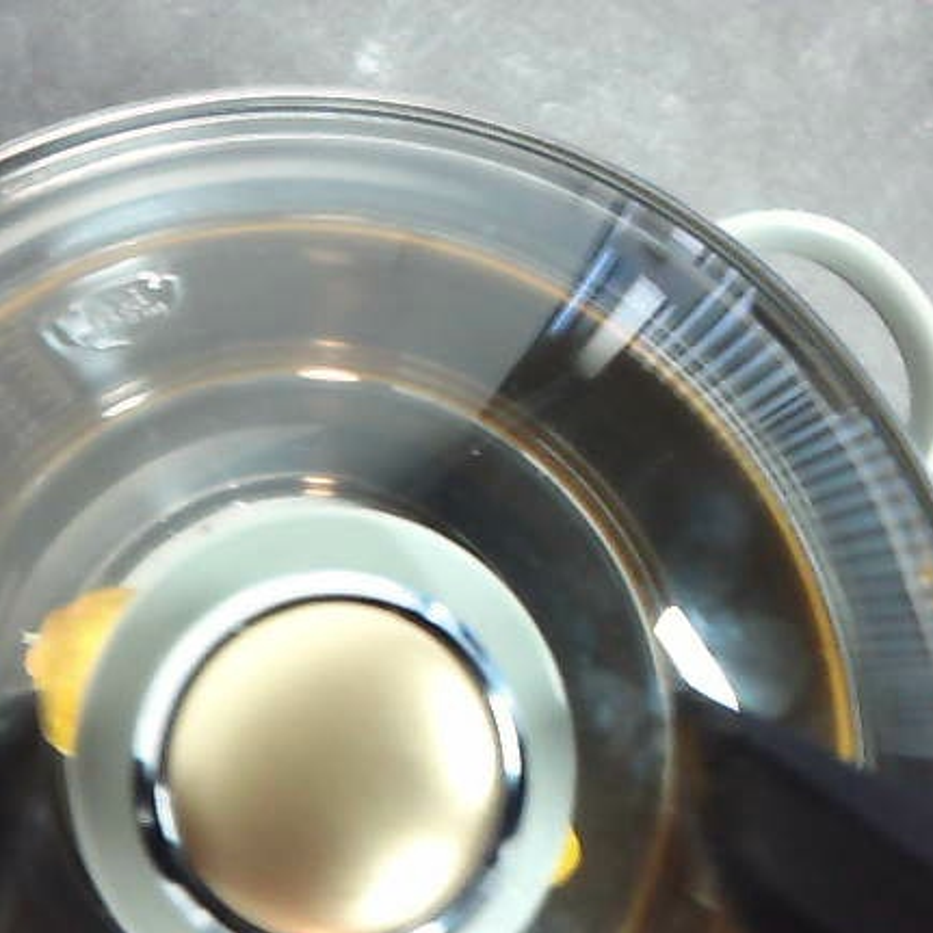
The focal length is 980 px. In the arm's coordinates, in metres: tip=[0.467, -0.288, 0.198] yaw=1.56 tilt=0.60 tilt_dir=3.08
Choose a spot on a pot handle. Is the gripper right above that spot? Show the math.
Pot handle: at (808, 237)
Going straight down, the gripper lands at: (359, 719)
Error right in the picture: about 0.101 m
Error up in the picture: about 0.106 m
Picture right, in the arm's axes = (cos(yaw), sin(yaw)) = (cos(1.56), sin(1.56)) = (0.011, 1.000)
Picture up, in the arm's axes = (-sin(yaw), cos(yaw)) = (-1.000, 0.011)
Move = error right * picture right + error up * picture up = 0.101 * (0.011, 1.000) + 0.106 * (-1.000, 0.011) = (-0.105, 0.102) m
New position = tip + move = (0.467, -0.288) + (-0.105, 0.102) = (0.362, -0.186) m
Distance to move = sqrt((-0.105)^2 + 0.102^2) = 0.146 m
Lined up (within 0.02 m)? 0.146 >= 0.02, so no
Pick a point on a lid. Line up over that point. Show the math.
Lid: at (124, 369)
Going straight down, the gripper lands at: (359, 719)
Error right in the picture: about -0.046 m
Error up in the picture: about 0.072 m
Picture right, in the arm's axes = (cos(yaw), sin(yaw)) = (cos(1.56), sin(1.56)) = (0.011, 1.000)
Picture up, in the arm's axes = (-sin(yaw), cos(yaw)) = (-1.000, 0.011)
Move = error right * picture right + error up * picture up = -0.046 * (0.011, 1.000) + 0.072 * (-1.000, 0.011) = (-0.073, -0.045) m
New position = tip + move = (0.467, -0.288) + (-0.073, -0.045) = (0.394, -0.333) m
Distance to move = sqrt((-0.073)^2 + (-0.045)^2) = 0.086 m
Lined up already (within 0.02 m)? 0.086 >= 0.02, so no
